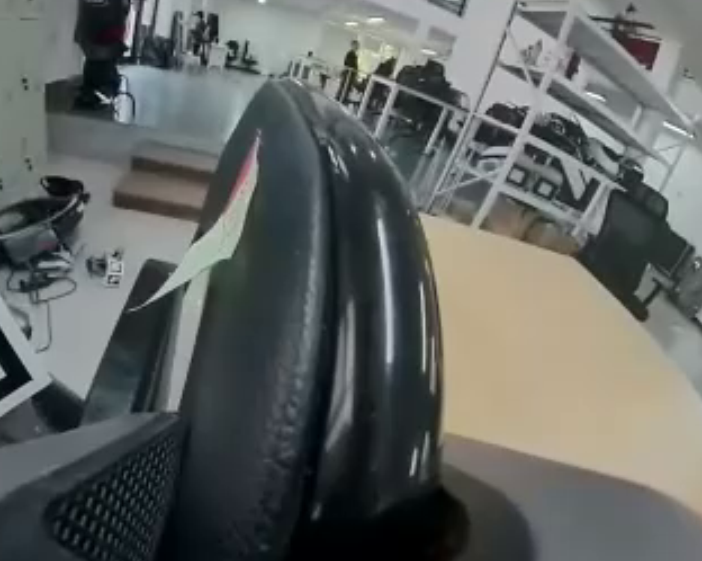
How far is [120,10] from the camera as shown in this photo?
148.1cm

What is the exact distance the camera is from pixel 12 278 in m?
0.92

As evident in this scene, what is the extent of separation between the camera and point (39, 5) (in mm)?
881

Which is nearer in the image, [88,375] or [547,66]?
[88,375]

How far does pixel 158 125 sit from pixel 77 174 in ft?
2.31

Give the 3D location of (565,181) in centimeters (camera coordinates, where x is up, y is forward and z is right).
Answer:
(74.2, 261.1, 175.8)

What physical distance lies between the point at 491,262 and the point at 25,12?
209.6 cm

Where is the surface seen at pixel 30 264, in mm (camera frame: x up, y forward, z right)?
(37, 963, -1247)

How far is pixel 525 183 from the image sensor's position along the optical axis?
246.8 cm

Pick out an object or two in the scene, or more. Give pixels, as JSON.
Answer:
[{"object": "padded backrest", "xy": [311, 339]}]

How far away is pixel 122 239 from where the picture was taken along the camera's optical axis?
4.541 ft

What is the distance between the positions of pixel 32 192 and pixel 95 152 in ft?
2.36

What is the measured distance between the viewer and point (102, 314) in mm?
1037

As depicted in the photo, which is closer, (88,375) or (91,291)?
(88,375)

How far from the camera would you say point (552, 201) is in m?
2.62

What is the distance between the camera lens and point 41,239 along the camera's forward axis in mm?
967

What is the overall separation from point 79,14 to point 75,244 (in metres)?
1.71

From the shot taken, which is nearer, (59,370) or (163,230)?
(59,370)
